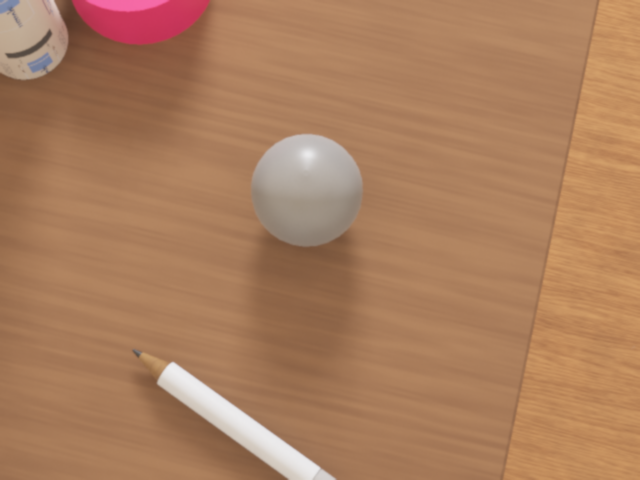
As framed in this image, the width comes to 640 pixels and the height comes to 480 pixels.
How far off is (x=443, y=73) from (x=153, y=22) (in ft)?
0.613

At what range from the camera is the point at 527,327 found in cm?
71.1

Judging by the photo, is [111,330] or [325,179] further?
[111,330]

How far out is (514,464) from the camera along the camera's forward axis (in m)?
1.594

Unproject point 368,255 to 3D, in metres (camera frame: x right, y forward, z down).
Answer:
(0.030, 0.723, 0.010)

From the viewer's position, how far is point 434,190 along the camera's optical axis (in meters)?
0.734

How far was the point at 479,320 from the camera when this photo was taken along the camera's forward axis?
0.712 metres

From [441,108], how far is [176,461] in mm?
275

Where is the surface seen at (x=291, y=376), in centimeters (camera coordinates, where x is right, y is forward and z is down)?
(-1.7, 70.4, 8.2)

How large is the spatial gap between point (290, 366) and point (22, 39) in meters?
0.252

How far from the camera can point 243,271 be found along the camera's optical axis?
0.721 m

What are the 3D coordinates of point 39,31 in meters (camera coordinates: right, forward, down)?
(-0.168, 0.704, -0.125)

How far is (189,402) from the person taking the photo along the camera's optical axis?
27.06 inches

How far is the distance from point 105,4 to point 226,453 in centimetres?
28.1

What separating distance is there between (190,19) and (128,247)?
154 millimetres

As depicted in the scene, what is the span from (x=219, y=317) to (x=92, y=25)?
8.21 inches

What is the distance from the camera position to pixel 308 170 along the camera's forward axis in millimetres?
667

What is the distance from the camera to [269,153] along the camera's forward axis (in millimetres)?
685

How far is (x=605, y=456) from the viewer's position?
1596 millimetres

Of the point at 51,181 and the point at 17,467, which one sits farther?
the point at 51,181
